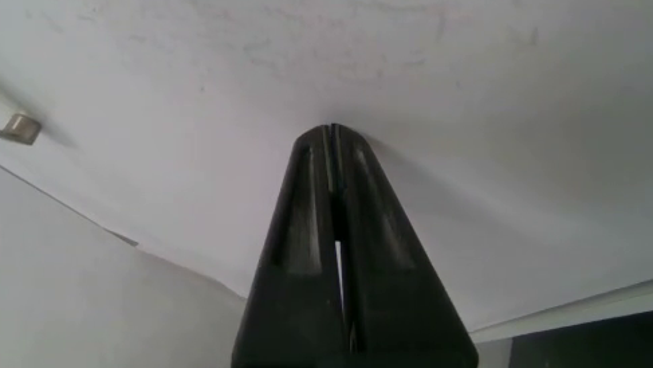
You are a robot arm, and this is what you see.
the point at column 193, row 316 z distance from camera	0.827 metres
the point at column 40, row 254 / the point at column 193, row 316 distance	0.371 metres
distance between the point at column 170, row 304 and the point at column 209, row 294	0.081 metres
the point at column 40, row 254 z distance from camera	0.893 metres
